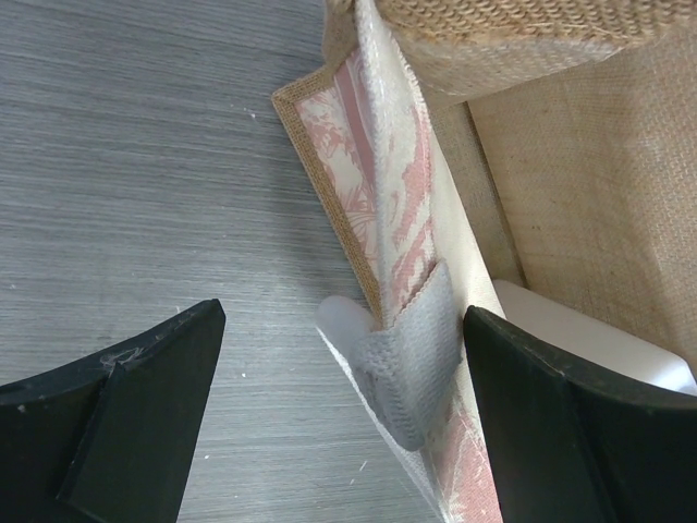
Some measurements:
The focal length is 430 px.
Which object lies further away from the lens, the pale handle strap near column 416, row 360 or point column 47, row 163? Point column 47, row 163
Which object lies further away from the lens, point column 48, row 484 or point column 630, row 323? Point column 630, row 323
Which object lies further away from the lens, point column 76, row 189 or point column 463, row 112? Point column 463, row 112
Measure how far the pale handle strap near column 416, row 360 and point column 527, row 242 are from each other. About 22.7 centimeters
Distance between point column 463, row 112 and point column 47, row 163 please About 27.6 centimeters
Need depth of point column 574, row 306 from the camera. About 27.8 centimeters
